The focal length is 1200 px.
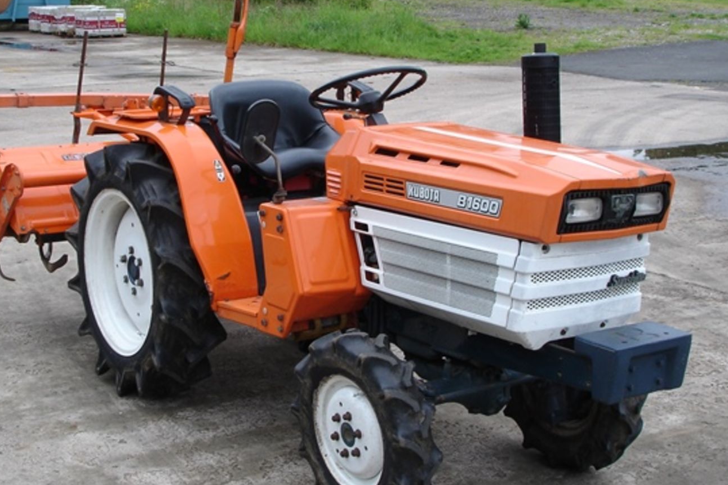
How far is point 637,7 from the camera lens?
30.8 m

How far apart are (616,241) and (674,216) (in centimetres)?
540

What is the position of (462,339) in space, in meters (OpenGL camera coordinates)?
(0.34, -0.34, -4.19)

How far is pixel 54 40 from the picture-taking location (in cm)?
2437

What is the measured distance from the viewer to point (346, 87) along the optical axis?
5488 millimetres

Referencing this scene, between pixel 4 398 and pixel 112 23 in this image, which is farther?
pixel 112 23

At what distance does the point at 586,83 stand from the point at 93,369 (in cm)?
1271

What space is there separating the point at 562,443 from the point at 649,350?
32.5 inches

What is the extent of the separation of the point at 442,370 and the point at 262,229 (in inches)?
32.9

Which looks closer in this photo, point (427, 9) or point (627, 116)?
point (627, 116)

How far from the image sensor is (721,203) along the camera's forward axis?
9513mm

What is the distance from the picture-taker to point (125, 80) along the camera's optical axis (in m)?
17.5

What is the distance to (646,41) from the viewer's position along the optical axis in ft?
75.2

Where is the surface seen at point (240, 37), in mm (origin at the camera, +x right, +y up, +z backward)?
(-631, 1047, -6100)

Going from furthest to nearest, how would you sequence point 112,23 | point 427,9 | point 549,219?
1. point 427,9
2. point 112,23
3. point 549,219

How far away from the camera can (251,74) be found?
18.0 meters

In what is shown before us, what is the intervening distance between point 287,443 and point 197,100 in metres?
2.01

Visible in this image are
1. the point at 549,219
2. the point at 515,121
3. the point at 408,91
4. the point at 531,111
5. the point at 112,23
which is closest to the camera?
the point at 549,219

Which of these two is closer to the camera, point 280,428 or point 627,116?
point 280,428

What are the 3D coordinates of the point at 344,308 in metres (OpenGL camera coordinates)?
(-0.07, -0.24, -4.42)

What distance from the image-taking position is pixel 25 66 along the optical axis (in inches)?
756

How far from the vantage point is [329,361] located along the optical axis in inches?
159

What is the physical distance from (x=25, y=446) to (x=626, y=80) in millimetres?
14032
